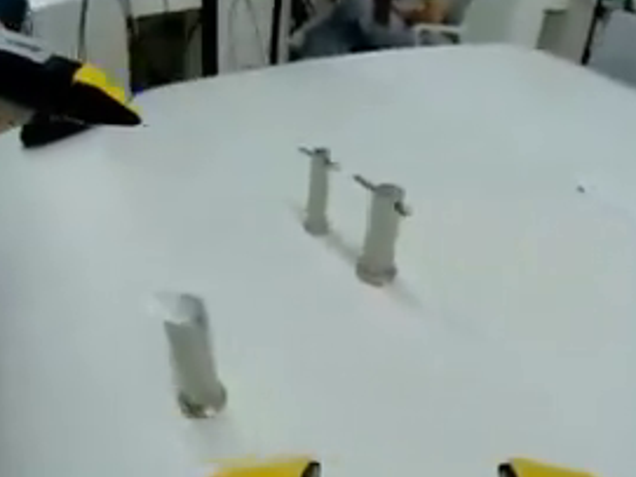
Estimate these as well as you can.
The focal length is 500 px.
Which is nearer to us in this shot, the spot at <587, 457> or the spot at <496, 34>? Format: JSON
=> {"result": "spot at <587, 457>"}
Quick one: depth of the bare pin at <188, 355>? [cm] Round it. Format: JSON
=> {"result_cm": 21}
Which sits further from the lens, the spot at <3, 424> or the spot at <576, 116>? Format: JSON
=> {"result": "spot at <576, 116>"}
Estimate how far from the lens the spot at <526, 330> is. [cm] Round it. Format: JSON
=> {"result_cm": 29}
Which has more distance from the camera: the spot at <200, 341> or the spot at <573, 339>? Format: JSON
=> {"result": "spot at <573, 339>"}
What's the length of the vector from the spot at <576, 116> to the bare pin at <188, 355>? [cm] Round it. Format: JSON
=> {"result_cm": 65}
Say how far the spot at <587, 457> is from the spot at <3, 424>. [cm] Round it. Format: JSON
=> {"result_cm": 31}
